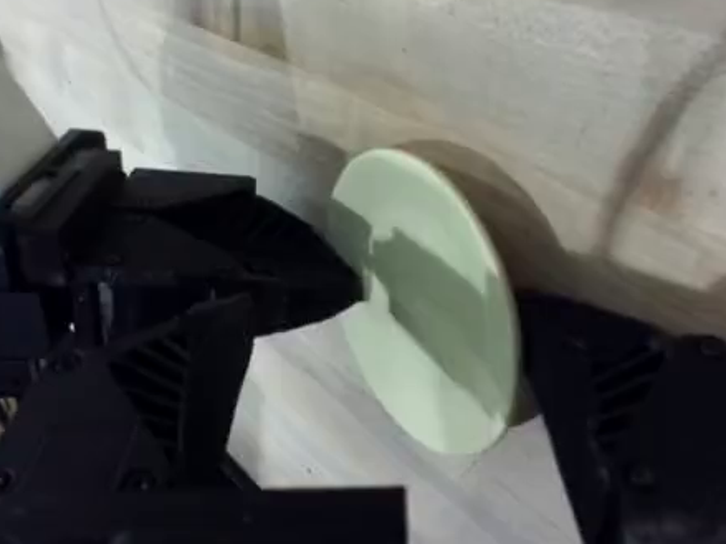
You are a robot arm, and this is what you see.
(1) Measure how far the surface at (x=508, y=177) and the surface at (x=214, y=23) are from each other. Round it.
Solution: Around 17 centimetres, point to point.
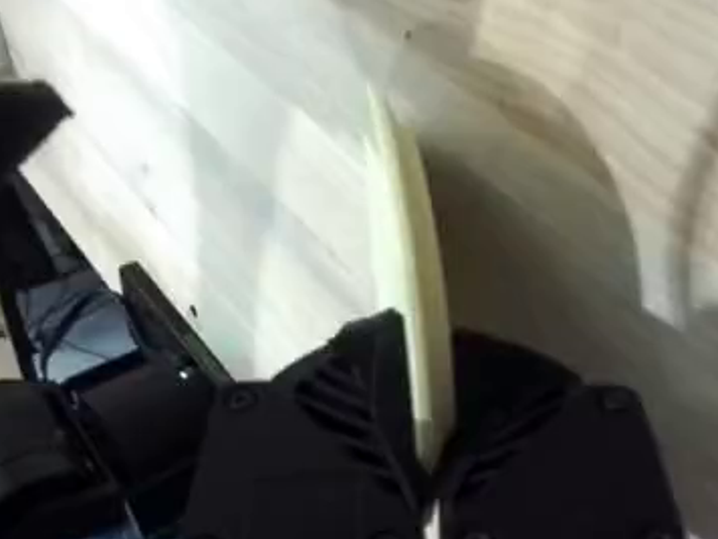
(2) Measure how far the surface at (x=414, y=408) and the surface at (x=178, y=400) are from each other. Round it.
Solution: Around 30 centimetres, point to point.
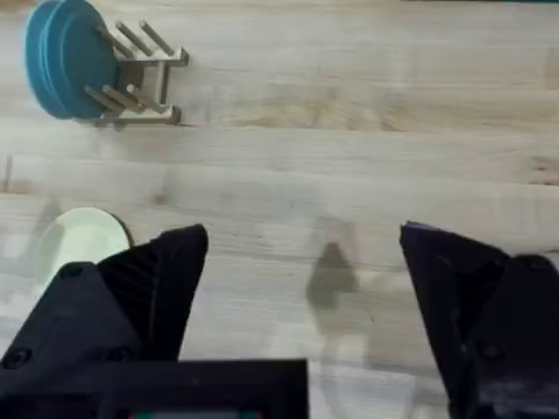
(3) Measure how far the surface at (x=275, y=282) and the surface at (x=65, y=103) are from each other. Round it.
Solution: Around 26 centimetres, point to point.
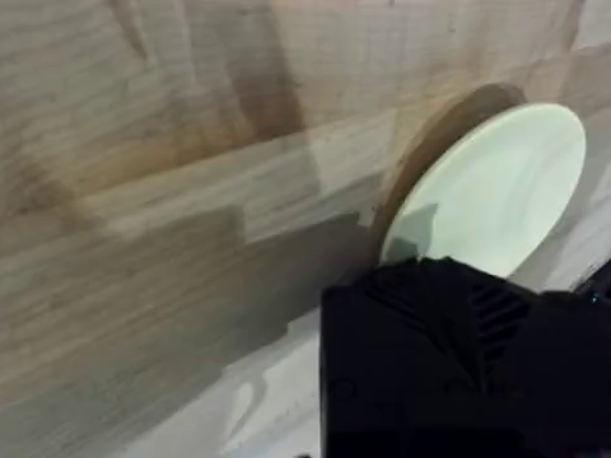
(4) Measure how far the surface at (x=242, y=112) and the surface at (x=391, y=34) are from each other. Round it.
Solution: Around 5 centimetres, point to point.
